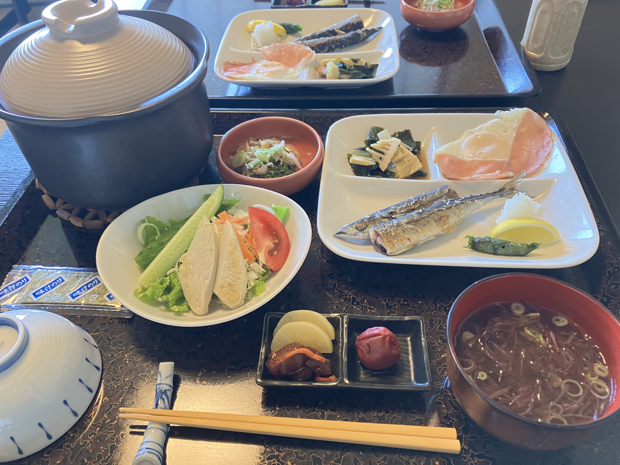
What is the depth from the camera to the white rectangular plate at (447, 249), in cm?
52.2
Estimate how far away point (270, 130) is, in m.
0.530
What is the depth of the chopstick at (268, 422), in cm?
36.0
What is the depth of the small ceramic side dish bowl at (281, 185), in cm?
55.0
